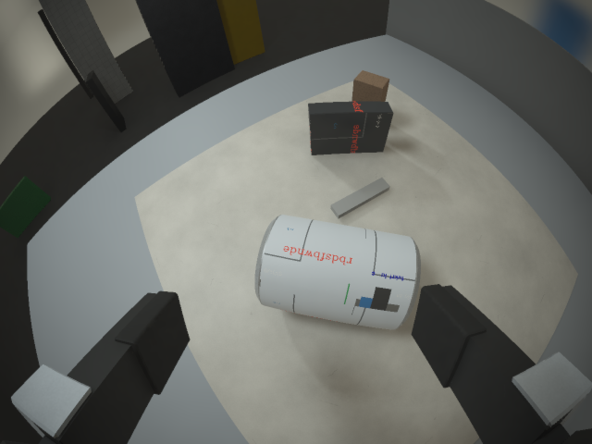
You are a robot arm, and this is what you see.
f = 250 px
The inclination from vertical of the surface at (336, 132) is 0°.
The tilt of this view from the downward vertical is 27°.
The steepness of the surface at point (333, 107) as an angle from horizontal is 1°.
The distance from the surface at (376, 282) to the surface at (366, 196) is 12.4 centimetres.
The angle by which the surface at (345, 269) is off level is 12°.
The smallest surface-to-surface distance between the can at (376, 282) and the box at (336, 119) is 10.7 centimetres.
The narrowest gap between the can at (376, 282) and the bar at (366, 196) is 3.5 centimetres.
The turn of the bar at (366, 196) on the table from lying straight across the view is 29°.
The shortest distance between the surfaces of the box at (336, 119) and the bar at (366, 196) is 4.3 centimetres.
